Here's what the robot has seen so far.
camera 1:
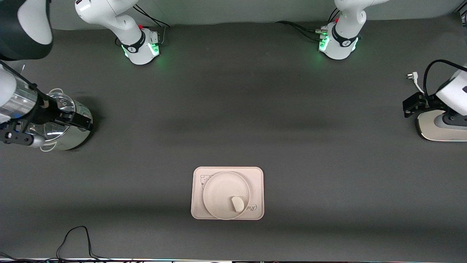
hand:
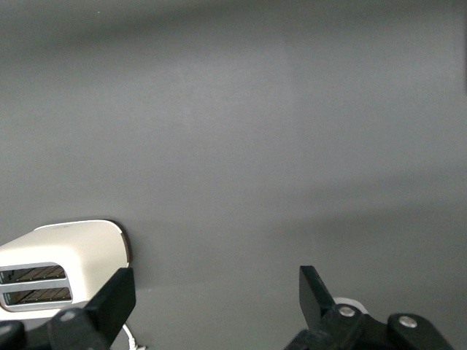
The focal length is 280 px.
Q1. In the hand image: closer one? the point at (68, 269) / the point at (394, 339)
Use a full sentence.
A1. Of the point at (68, 269) and the point at (394, 339), the one in front from the camera's view is the point at (394, 339).

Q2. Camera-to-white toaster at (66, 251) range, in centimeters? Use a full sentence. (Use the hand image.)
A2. The range from the camera to the white toaster at (66, 251) is 47.9 centimeters.

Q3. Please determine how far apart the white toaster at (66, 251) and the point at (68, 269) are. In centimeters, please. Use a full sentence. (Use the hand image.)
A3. Taking depth into account, the white toaster at (66, 251) and the point at (68, 269) are 3.1 centimeters apart.

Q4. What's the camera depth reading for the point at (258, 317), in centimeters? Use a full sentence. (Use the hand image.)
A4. In camera coordinates, the point at (258, 317) has a depth of 63.2 centimeters.

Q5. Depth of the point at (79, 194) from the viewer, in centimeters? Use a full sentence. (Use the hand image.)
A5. Relative to the camera, the point at (79, 194) sits at a depth of 62.6 centimeters.

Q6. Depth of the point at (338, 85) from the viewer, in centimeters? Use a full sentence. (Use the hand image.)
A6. The z-distance from the camera to the point at (338, 85) is 52.9 centimeters.

